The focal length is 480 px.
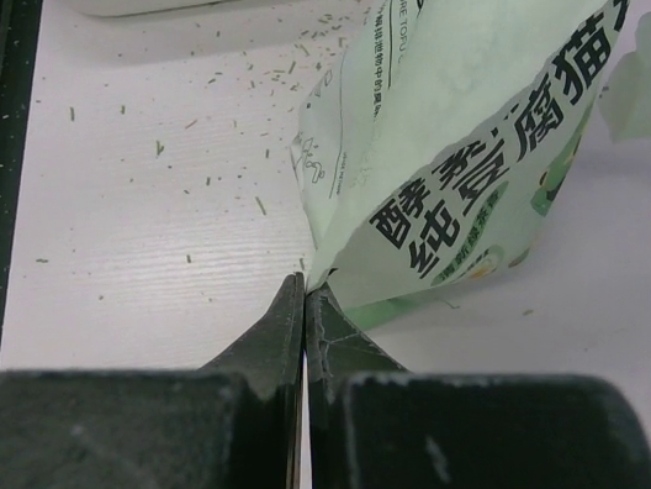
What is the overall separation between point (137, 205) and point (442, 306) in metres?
0.233

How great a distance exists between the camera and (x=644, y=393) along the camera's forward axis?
12.12 inches

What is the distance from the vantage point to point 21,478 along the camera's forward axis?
30mm

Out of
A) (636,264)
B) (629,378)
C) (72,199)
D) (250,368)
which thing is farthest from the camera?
(72,199)

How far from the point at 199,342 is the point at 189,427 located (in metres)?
0.303

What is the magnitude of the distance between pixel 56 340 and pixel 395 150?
0.973 feet

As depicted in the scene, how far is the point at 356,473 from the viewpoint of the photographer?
0.110 ft

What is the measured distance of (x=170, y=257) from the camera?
1.123 feet

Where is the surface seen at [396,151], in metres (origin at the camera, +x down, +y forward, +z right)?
(-0.024, 0.125, 0.018)

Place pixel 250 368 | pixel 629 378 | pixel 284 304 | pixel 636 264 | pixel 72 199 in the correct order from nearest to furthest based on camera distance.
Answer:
1. pixel 250 368
2. pixel 284 304
3. pixel 629 378
4. pixel 636 264
5. pixel 72 199

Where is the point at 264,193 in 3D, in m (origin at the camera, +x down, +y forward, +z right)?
(-0.038, 0.359, -0.046)

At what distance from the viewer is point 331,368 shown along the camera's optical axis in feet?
0.260

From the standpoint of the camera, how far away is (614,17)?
0.444 ft

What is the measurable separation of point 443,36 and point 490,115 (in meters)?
0.028

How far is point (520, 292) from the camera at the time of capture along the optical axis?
1.086 ft

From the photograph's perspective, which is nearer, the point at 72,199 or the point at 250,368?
the point at 250,368

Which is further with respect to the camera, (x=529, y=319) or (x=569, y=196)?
(x=569, y=196)

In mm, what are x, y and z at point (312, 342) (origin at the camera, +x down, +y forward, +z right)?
(19, 94, -3)

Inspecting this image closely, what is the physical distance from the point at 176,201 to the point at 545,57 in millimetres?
289

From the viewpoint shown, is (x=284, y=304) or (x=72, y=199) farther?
(x=72, y=199)

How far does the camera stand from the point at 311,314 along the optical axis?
110 mm

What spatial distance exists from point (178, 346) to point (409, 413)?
31.1cm

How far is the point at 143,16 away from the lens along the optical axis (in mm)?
422
